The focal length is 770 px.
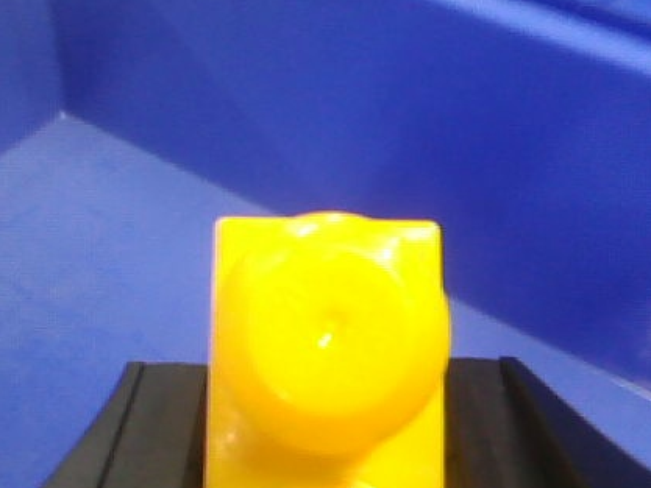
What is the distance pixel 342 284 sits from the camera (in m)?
0.085

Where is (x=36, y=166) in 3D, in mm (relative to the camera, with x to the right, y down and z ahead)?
(-175, -47, 470)

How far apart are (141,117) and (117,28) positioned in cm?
5.6

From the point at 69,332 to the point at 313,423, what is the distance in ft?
1.101

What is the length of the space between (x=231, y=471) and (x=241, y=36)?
12.70 inches

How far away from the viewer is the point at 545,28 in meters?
0.314

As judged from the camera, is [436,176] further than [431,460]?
Yes

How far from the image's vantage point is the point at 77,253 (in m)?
0.428

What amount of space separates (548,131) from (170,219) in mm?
224

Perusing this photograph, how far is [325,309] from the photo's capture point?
84mm

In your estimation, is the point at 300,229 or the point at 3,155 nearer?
the point at 300,229

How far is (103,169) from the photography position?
1.560ft

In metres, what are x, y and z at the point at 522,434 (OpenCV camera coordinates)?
(0.025, 0.024, 0.099)

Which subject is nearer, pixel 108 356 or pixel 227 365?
pixel 227 365

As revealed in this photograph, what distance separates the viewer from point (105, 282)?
41.6 cm

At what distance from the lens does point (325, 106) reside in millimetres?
384

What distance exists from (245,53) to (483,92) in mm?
125

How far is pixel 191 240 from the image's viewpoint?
44.2 cm

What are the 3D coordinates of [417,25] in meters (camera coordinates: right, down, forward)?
(0.040, -0.095, 0.334)

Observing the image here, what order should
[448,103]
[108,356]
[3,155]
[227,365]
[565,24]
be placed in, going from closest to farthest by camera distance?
[227,365], [565,24], [448,103], [108,356], [3,155]

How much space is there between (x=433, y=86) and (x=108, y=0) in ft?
0.619

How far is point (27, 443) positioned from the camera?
34.8cm

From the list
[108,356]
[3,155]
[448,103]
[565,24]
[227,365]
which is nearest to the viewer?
[227,365]
